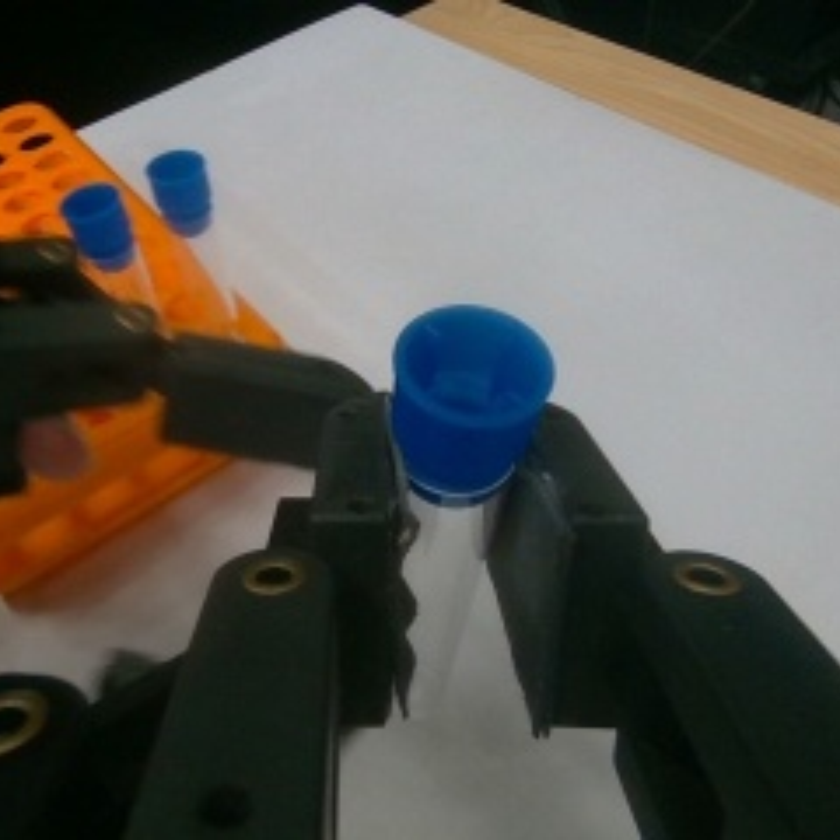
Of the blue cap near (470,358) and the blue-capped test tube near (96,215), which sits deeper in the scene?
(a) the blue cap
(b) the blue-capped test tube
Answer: b
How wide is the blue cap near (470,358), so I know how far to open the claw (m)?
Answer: 0.013 metres.
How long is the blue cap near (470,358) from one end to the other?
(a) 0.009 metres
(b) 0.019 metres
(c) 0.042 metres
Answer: b
